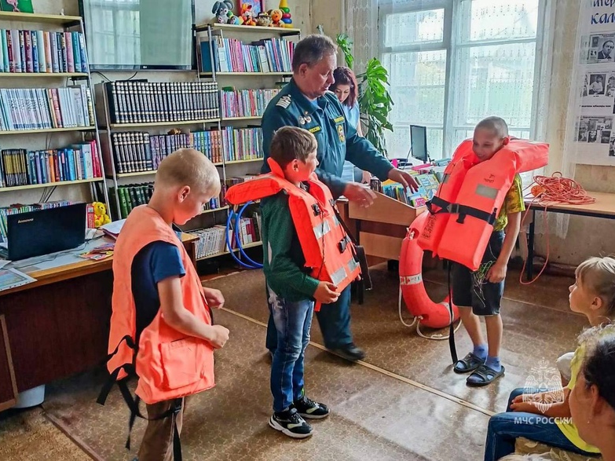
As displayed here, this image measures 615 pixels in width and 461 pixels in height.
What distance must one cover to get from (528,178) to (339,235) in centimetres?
289

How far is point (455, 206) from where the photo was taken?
2.52 meters

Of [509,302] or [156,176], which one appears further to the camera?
[509,302]

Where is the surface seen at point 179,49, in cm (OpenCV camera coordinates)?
(-108, -153, 442)

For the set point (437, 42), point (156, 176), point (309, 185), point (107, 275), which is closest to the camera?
point (156, 176)

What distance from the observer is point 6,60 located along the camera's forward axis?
135 inches

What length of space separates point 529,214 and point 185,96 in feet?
9.71

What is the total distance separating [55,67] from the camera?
3629 millimetres

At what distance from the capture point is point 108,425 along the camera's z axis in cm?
236

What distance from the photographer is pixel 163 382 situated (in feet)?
4.88

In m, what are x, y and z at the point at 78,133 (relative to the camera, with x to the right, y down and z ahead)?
(-1.76, -0.75, 4.02)

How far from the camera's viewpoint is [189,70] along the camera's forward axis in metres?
4.55

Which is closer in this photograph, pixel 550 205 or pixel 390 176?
pixel 390 176

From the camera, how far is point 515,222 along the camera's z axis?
2.42m

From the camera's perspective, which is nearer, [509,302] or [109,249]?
[109,249]

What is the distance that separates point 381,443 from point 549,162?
3036mm

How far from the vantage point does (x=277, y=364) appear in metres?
2.18

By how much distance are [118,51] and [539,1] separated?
330cm

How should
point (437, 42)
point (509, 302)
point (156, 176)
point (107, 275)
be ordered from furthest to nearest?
1. point (437, 42)
2. point (509, 302)
3. point (107, 275)
4. point (156, 176)

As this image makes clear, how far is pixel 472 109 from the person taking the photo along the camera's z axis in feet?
15.4

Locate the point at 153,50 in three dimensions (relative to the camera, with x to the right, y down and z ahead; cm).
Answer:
(-126, -147, 427)

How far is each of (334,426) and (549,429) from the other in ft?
3.79

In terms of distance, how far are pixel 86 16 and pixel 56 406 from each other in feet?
9.09
